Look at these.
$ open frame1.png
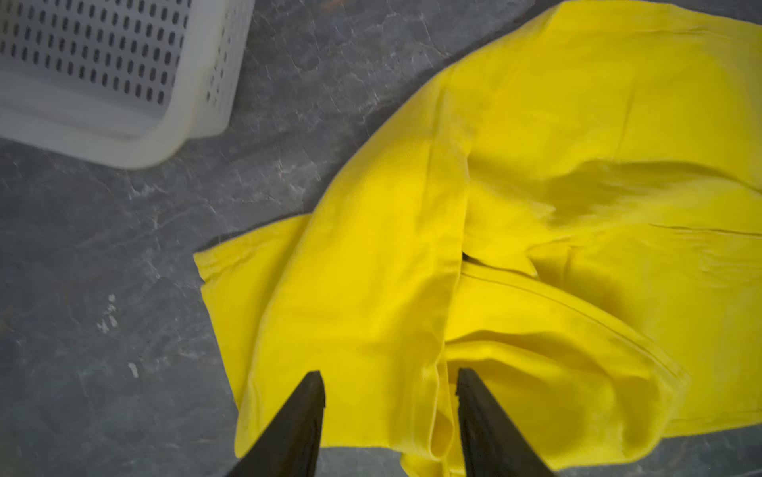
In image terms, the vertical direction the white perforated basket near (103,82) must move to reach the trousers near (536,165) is down.
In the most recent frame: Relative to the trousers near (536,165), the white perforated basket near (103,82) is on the left in the image.
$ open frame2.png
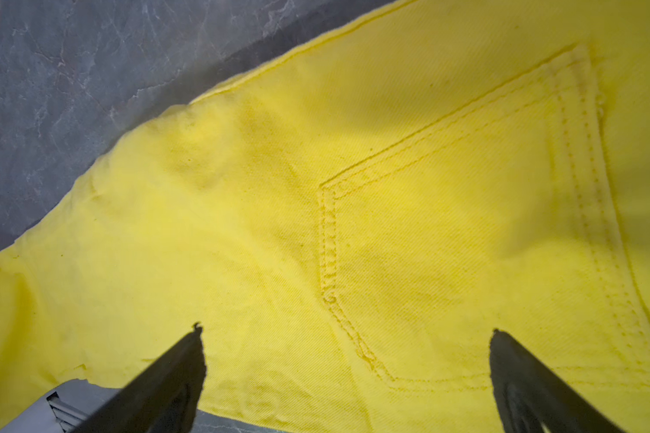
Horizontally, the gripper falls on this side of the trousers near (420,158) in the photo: left
